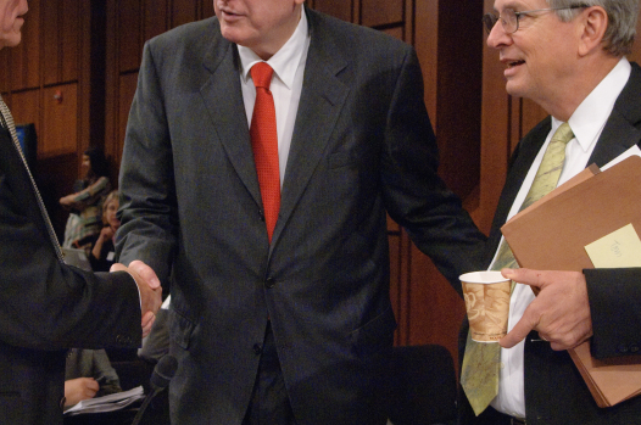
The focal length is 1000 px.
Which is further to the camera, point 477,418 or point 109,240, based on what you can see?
point 109,240

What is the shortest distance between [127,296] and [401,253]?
4.68m

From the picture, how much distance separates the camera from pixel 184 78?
84.5 inches

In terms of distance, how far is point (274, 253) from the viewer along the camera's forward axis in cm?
199

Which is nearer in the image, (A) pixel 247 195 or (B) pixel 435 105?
(A) pixel 247 195

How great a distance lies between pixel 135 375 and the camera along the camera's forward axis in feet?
12.6

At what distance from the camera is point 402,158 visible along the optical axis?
2.13 m

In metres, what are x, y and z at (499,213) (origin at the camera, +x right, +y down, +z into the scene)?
(0.35, 0.00, 1.99)

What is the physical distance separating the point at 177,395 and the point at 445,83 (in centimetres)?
422

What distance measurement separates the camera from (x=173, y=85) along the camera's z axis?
2.15 meters

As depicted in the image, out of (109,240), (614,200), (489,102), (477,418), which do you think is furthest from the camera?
(109,240)

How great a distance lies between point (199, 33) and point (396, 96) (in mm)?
463

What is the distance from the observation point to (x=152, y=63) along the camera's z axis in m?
2.21

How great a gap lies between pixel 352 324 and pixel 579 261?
1.77ft

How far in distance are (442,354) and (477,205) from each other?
2400 millimetres

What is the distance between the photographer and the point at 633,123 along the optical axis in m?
1.73

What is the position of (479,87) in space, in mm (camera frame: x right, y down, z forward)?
(952, -757, 6116)

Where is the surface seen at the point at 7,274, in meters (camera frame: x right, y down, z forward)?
(-0.48, 0.10, 1.49)

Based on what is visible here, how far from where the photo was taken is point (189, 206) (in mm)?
2068

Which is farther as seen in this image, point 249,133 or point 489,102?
point 489,102

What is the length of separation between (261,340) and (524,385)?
0.52m

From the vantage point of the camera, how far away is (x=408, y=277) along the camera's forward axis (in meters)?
6.25

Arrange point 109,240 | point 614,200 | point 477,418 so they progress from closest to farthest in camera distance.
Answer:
point 614,200 < point 477,418 < point 109,240
